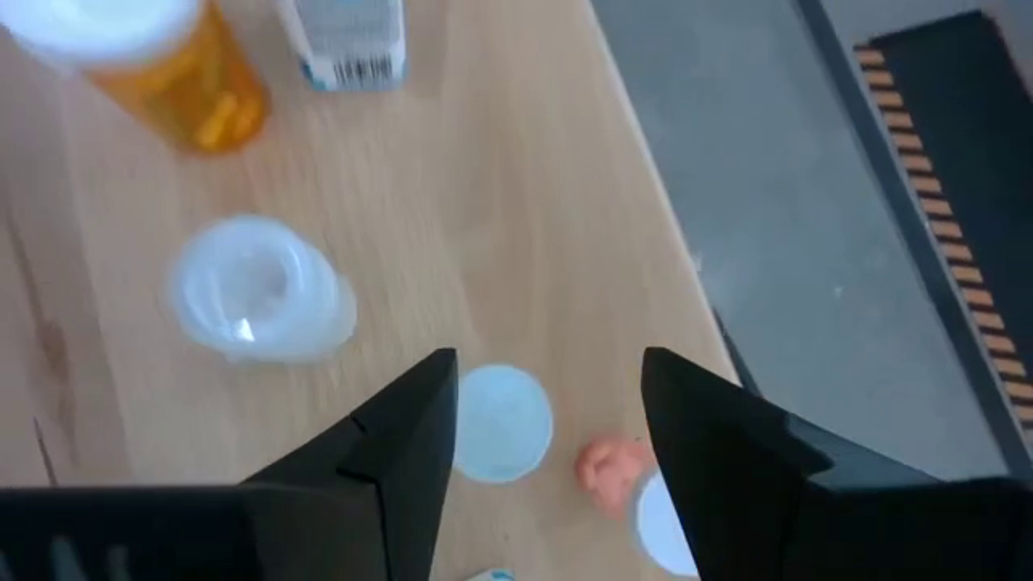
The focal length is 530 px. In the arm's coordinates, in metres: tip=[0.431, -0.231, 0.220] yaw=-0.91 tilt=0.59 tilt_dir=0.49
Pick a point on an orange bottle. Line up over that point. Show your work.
Orange bottle: pixel (192, 84)
Where the gripper would land: (550, 384)
Error right in the image ≈ -0.099 m
Error up in the image ≈ 0.085 m
Image right, in the arm's axes = (cos(yaw), sin(yaw)) = (cos(-0.91), sin(-0.91)) = (0.614, -0.790)
Image up, in the arm's axes = (-sin(yaw), cos(yaw)) = (0.790, 0.614)
Move = error right × image right + error up × image up = -0.099 × (0.614, -0.790) + 0.085 × (0.790, 0.614) = (0.006, 0.130) m
New position = tip + move = (0.431, -0.231) + (0.006, 0.130) = (0.437, -0.101) m
Distance to move = √(0.006² + 0.130²) = 0.130 m
Lined up to begin with (within 0.02 m)? 0.130 ≥ 0.02, so no
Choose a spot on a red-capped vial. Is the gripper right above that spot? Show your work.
Red-capped vial: pixel (606, 468)
Where the gripper would land: (550, 384)
Error right in the image ≈ 0.027 m
Error up in the image ≈ -0.025 m
Image right, in the arm's axes = (cos(yaw), sin(yaw)) = (cos(-0.91), sin(-0.91)) = (0.614, -0.790)
Image up, in the arm's axes = (-sin(yaw), cos(yaw)) = (0.790, 0.614)
Move = error right × image right + error up × image up = 0.027 × (0.614, -0.790) + (-0.025) × (0.790, 0.614) = (-0.003, -0.037) m
New position = tip + move = (0.431, -0.231) + (-0.003, -0.037) = (0.428, -0.268) m
Distance to move = √((-0.003)² + (-0.037)²) = 0.037 m
Lined up (within 0.02 m)? 0.037 ≥ 0.02, so no
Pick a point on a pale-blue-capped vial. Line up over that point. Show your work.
Pale-blue-capped vial: pixel (502, 423)
Where the gripper would land: (550, 384)
Error right in the image ≈ -0.011 m
Error up in the image ≈ -0.009 m
Image right, in the arm's axes = (cos(yaw), sin(yaw)) = (cos(-0.91), sin(-0.91)) = (0.614, -0.790)
Image up, in the arm's axes = (-sin(yaw), cos(yaw)) = (0.790, 0.614)
Move = error right × image right + error up × image up = -0.011 × (0.614, -0.790) + (-0.009) × (0.790, 0.614) = (-0.014, 0.003) m
New position = tip + move = (0.431, -0.231) + (-0.014, 0.003) = (0.417, -0.228) m
Distance to move = √((-0.014)² + 0.003²) = 0.014 m
Lined up to begin with (within 0.02 m)? 0.014 < 0.02, so yes
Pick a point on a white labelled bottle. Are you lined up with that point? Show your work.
White labelled bottle: pixel (346, 39)
Where the gripper would land: (550, 384)
Error right in the image ≈ -0.059 m
Error up in the image ≈ 0.109 m
Image right, in the arm's axes = (cos(yaw), sin(yaw)) = (cos(-0.91), sin(-0.91)) = (0.614, -0.790)
Image up, in the arm's axes = (-sin(yaw), cos(yaw)) = (0.790, 0.614)
Move = error right × image right + error up × image up = -0.059 × (0.614, -0.790) + 0.109 × (0.790, 0.614) = (0.050, 0.114) m
New position = tip + move = (0.431, -0.231) + (0.050, 0.114) = (0.481, -0.117) m
Distance to move = √(0.050² + 0.114²) = 0.124 m
Lined up (within 0.02 m)? 0.124 ≥ 0.02, so no
